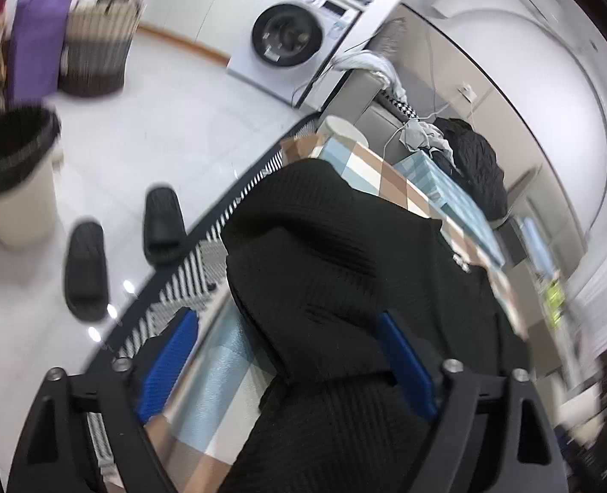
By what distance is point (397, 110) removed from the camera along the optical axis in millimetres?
1396

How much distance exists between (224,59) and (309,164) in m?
1.930

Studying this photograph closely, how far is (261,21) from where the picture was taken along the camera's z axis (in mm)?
1217

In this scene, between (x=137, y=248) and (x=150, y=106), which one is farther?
(x=150, y=106)

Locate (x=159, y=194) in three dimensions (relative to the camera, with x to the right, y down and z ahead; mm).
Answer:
(-406, -147, 658)

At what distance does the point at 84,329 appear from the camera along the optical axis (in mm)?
391

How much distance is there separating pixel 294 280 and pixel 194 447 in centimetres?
12.3

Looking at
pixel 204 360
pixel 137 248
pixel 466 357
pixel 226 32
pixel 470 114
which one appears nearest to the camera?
pixel 204 360

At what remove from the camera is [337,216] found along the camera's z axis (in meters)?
0.208

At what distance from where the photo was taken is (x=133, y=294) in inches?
20.00

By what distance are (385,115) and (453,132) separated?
0.459 metres

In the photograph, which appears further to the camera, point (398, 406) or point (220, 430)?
point (398, 406)

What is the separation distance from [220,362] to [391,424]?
10.6 cm

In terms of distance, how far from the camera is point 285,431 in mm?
109

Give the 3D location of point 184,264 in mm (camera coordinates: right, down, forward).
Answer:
(-303, 47, 625)

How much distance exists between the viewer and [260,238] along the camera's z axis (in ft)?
0.676

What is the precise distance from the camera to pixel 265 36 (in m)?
1.290

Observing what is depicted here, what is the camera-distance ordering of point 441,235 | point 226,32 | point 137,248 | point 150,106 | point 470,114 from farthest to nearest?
1. point 470,114
2. point 226,32
3. point 150,106
4. point 137,248
5. point 441,235

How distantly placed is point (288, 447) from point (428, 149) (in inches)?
61.58

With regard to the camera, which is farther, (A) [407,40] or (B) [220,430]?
(A) [407,40]

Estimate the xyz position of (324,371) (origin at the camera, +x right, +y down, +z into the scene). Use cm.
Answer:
(1.2, 6.6, 12.8)

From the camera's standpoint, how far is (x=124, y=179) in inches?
25.89

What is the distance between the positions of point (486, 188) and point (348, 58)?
3.820 ft
